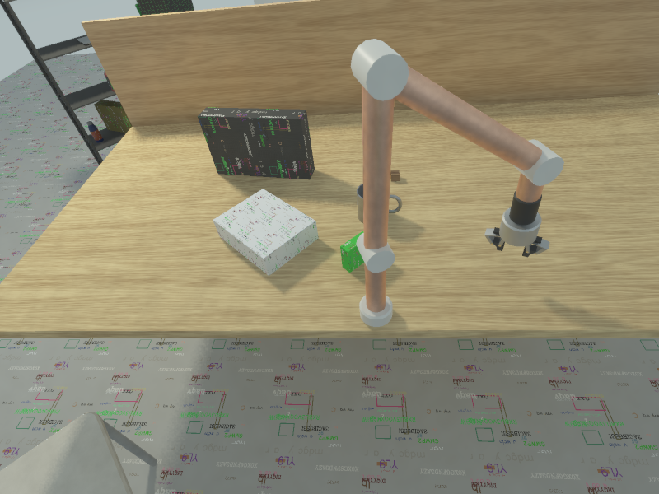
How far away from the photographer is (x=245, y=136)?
3.675 feet

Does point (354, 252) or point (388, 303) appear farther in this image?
point (354, 252)

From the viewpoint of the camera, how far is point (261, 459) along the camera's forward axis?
145.4 cm

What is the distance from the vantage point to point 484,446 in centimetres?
141.4

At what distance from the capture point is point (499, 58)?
131.4 cm

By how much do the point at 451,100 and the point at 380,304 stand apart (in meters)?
0.41

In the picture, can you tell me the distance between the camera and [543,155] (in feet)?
1.93

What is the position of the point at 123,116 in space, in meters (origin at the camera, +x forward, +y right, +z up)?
(2.253, -1.208, 0.767)

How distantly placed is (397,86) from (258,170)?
81.2cm

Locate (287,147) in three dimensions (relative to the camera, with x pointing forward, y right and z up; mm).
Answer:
(1114, -121, 289)

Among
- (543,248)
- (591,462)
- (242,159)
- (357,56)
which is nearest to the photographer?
(357,56)

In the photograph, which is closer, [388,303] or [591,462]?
[388,303]

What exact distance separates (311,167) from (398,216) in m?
0.33

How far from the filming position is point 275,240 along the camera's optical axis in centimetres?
91.5

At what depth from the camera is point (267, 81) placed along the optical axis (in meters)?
1.42

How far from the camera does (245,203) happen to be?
1.02 meters

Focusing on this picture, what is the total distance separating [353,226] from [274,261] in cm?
23.7
